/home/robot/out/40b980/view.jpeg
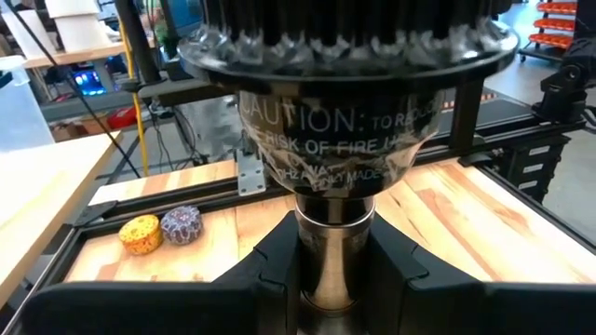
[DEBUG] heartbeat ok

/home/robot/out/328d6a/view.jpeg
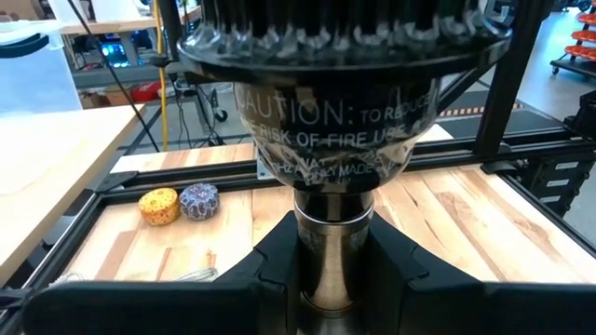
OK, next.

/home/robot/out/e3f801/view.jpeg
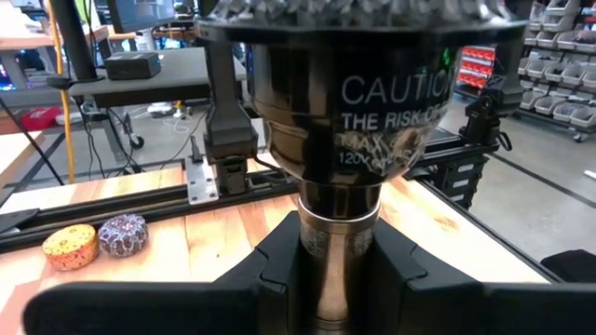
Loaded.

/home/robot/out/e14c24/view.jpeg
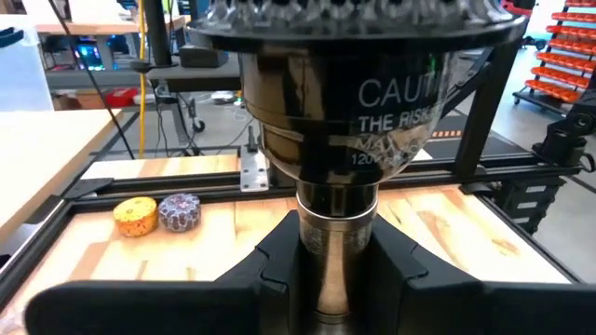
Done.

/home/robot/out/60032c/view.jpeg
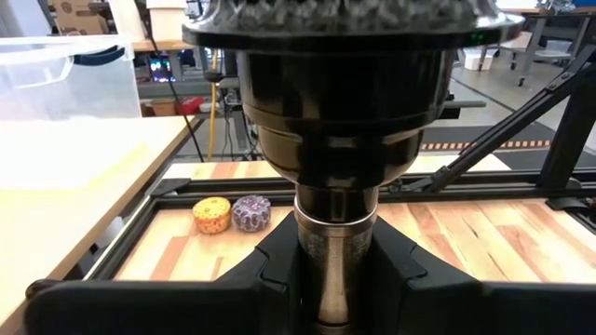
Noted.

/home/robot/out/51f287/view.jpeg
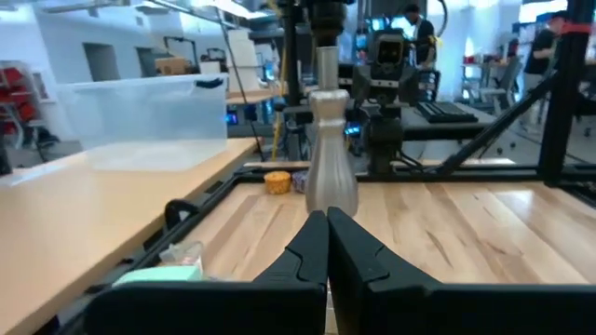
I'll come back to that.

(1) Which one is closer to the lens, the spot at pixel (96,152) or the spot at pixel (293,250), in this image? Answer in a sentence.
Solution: In the comparison between the spot at pixel (96,152) and the spot at pixel (293,250), the closer to the camera is the spot at pixel (293,250).
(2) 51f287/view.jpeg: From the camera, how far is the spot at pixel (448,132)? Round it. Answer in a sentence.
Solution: The camera is separated from the spot at pixel (448,132) by 28 inches.
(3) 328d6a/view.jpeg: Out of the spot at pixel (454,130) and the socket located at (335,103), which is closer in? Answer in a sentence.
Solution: Between the spot at pixel (454,130) and the socket located at (335,103), the lens is nearest to the socket located at (335,103).
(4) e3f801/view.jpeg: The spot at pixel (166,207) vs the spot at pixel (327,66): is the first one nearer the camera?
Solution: no
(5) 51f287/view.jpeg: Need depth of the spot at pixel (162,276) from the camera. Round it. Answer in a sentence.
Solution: The estimated depth of the spot at pixel (162,276) from the camera is 12 inches.
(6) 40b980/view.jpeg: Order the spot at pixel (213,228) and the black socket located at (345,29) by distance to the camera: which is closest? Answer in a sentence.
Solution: Comparing how far the spot at pixel (213,228) and the black socket located at (345,29) are from the camera, the nearer is the black socket located at (345,29).
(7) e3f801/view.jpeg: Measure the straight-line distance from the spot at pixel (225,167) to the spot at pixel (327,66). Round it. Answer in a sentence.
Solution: The spot at pixel (225,167) and the spot at pixel (327,66) are 15 inches apart.
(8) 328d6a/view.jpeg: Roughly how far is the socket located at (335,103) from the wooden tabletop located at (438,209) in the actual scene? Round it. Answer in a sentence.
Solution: A straight line from the socket located at (335,103) to the wooden tabletop located at (438,209) would be 15 inches long.
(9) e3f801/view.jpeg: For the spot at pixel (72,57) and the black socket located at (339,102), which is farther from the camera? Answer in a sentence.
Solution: Ranking the spot at pixel (72,57) and the black socket located at (339,102) by depth, the farther comes out as the spot at pixel (72,57).
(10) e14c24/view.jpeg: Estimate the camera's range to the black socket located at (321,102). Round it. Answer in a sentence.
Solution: The scene depth at the black socket located at (321,102) is 2 inches.
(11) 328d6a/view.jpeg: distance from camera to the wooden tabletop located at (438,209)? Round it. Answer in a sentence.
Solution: The z-distance from the camera to the wooden tabletop located at (438,209) is 15 inches.
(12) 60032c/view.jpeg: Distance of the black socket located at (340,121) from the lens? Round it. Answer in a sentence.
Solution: Along the camera's viewing axis, the black socket located at (340,121) is 2 inches out.
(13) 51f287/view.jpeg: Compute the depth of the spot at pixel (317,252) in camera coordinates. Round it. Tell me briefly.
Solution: The spot at pixel (317,252) sits 3 inches from the camera.
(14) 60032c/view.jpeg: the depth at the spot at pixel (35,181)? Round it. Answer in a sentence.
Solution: The distance between the lens and the spot at pixel (35,181) is 19 inches.
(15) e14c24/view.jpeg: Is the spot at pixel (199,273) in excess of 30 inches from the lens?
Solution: no
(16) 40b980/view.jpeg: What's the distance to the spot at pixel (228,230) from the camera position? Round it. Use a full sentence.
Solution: The distance from the camera to the spot at pixel (228,230) comes out to 18 inches.
